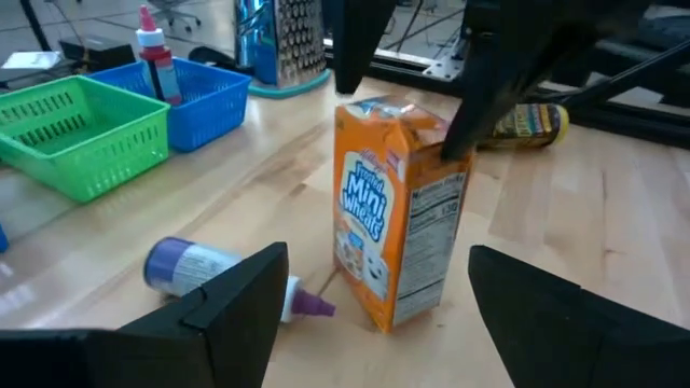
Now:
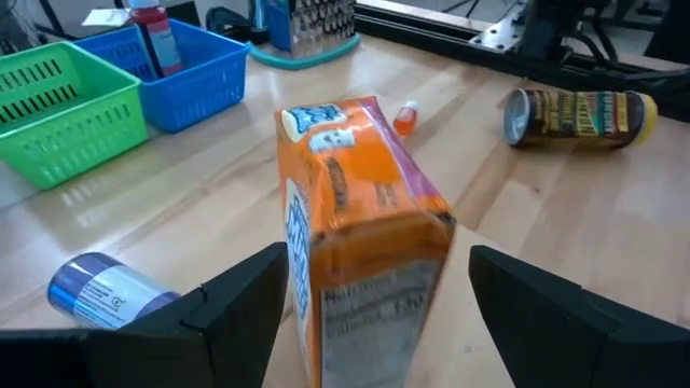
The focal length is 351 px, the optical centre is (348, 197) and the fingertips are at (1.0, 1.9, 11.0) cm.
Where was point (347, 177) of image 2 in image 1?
[414, 125]
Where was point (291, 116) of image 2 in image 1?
[354, 106]
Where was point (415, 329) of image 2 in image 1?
[451, 233]
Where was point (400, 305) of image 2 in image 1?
[445, 211]
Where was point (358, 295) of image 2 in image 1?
[426, 197]
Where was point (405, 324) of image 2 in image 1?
[446, 227]
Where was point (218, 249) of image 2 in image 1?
[261, 235]
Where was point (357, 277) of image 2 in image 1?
[427, 182]
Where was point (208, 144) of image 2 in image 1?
[224, 160]
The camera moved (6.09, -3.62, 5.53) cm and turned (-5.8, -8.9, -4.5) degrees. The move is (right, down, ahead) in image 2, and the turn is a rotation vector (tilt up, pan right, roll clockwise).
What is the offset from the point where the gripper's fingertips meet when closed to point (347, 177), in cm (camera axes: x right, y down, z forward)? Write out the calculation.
Match in image 1: (414, 125)
Lens distortion: small
Without the rotation = (414, 125) rotated by (5.8, 8.9, 4.5) degrees = (483, 91)
Shift in x = 483 - 347 = 136 px
Pixels from centre = 483 - 348 = 135 px
Depth = (focal length · move right - pixels from centre · move ahead) / shift = (351 · 6.09 - 135 · 5.53) / 136 = (2137.59 - 746.55) / 136 = 1391.04 / 136 = 10.2 cm
Right of the camera = (x - centre x) · depth / focal length = (347 - 348) · 10.2 / 351 = 0.0 cm
Down from the camera = (y - centre y) · depth / focal length = (177 - 197) · 10.2 / 351 = -0.6 cm
From the fingertips = (right, down, depth) - fingertips = (0.0, -0.6, 10.2) - (1.0, 1.9, 11.0) = (-1.0, -2.5, -0.8) cm
If I closed now, would that point be between the fingertips? no
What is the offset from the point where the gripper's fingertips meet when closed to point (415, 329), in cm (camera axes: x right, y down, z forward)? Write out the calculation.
Match in image 1: (451, 233)
Lens distortion: small
Without the rotation = (451, 233) rotated by (5.8, 8.9, 4.5) degrees = (511, 209)
Shift in y = 209 - 329 = -120 px
Pixels from centre = 209 - 197 = 12 px
Depth = (focal length · move down - pixels from centre · move ahead) / shift = (351 · (-3.62) - 12 · 5.53) / (-120) = (-1270.62 - 66.36) / (-120) = -1336.98 / (-120) = 11.1 cm
Right of the camera = (x - centre x) · depth / focal length = (415 - 348) · 11.1 / 351 = 2.1 cm
Down from the camera = (y - centre y) · depth / focal length = (329 - 197) · 11.1 / 351 = 4.2 cm
From the fingertips = (right, down, depth) - fingertips = (2.1, 4.2, 11.1) - (1.0, 1.9, 11.0) = (1.1, 2.3, 0.1) cm
If I closed now, would that point be between the fingertips? no
